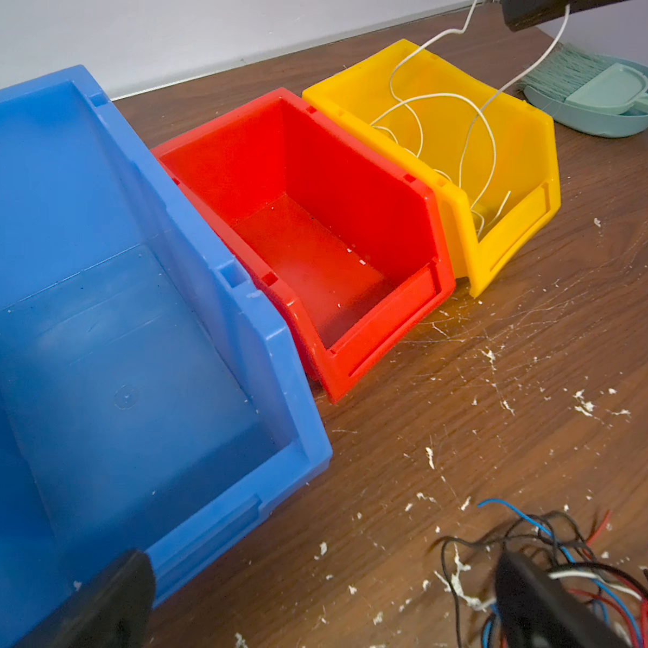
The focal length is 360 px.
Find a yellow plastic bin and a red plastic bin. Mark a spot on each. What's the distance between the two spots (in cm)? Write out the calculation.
Yellow plastic bin: at (351, 98), depth ≈ 29.5 cm
Red plastic bin: at (323, 217), depth ≈ 31.0 cm
Gap across the image ≈ 8.9 cm
Depth gap = 31.0 − 29.5 = 1.5 cm
Distance = √(gap across the image² + depth gap²) = √(8.9² + 1.5²) = 9.0 cm
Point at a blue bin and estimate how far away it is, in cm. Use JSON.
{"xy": [56, 403], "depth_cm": 23.3}
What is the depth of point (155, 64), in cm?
42.2
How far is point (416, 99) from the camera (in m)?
0.313
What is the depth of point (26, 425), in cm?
22.6
